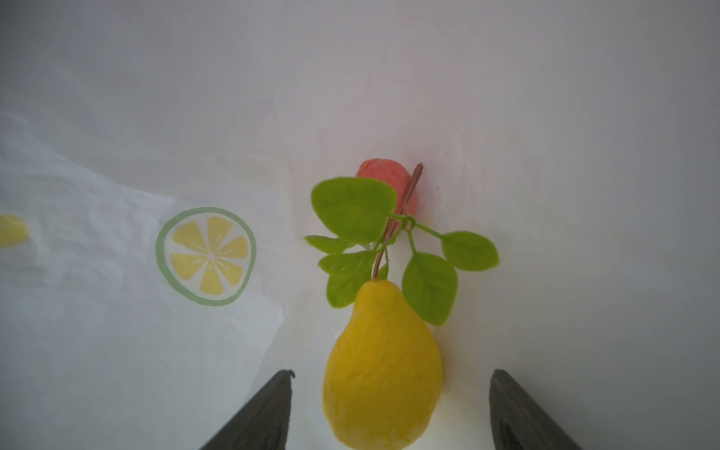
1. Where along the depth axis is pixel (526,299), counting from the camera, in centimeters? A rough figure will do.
about 10 cm
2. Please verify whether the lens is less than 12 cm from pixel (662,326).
yes
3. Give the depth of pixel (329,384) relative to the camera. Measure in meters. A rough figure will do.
about 0.11 m
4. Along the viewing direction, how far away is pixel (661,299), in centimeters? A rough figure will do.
about 7 cm
